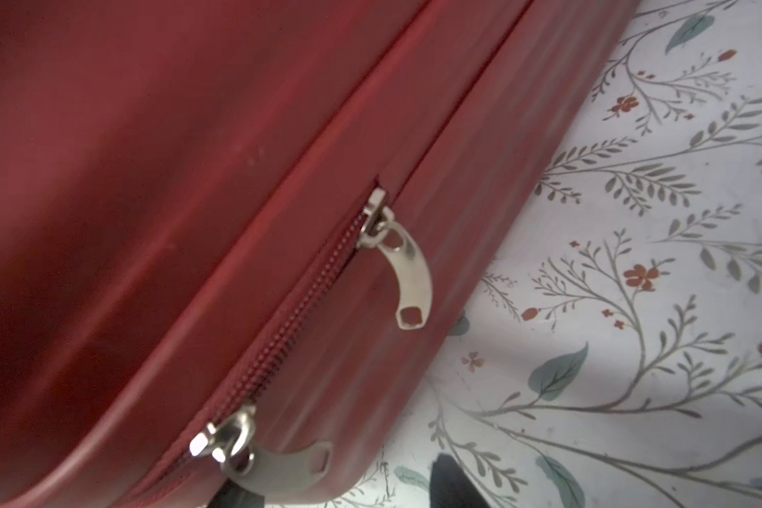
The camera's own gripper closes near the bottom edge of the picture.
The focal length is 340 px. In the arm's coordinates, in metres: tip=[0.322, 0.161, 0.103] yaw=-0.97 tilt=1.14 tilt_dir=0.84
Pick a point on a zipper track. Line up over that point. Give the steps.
Zipper track: at (285, 336)
Where the gripper would land: (440, 505)
Gap right in the image ≈ 0.003 m
Gap up in the image ≈ 0.022 m
Image right, in the arm's axes = (cos(yaw), sin(yaw)) = (cos(-0.97), sin(-0.97)) = (0.565, -0.825)
Image up, in the arm's axes = (-sin(yaw), cos(yaw)) = (0.825, 0.565)
Move = gap right × image right + gap up × image up = 0.003 × (0.565, -0.825) + 0.022 × (0.825, 0.565) = (0.020, 0.010) m
New position = tip + move = (0.322, 0.161) + (0.020, 0.010) = (0.342, 0.171) m
Distance to move = √(0.020² + 0.010²) = 0.022 m
Lined up already (within 0.02 m)? 0.022 ≥ 0.02, so no
